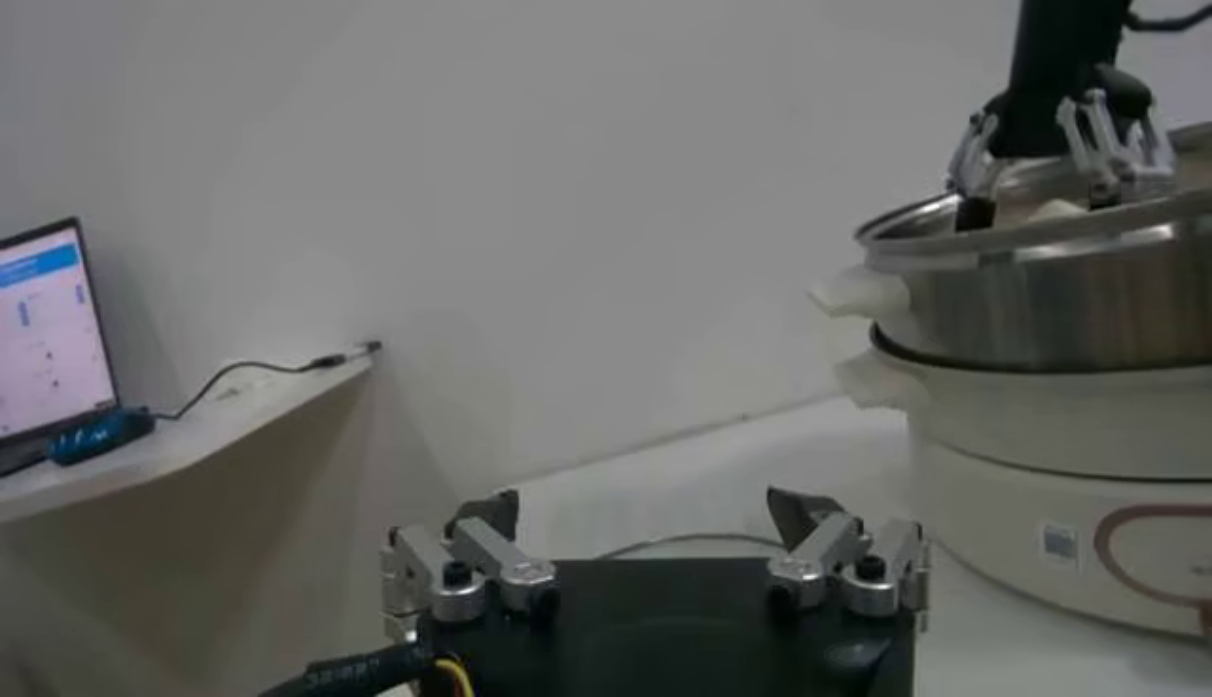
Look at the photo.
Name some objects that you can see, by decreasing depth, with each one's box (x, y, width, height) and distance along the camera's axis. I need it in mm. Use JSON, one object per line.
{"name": "laptop", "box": [0, 218, 117, 257], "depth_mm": 738}
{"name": "white electric steamer pot", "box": [811, 125, 401, 513], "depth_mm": 289}

